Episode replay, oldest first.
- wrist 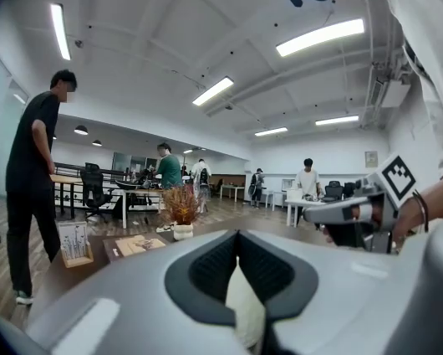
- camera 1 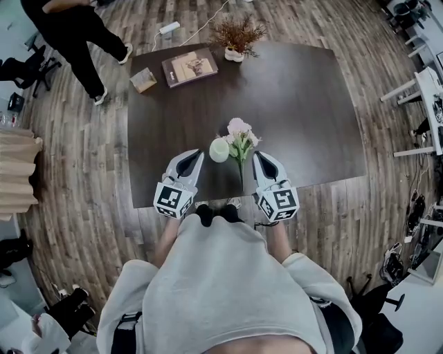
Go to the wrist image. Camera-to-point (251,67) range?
Estimated at 2.20 m.
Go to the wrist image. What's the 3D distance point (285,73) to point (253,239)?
Straight line: 3.24 m.
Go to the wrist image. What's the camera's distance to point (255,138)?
The depth is 5.49 m.
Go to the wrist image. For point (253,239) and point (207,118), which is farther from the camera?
Point (207,118) is further.
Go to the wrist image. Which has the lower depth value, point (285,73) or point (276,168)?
Going with point (285,73).
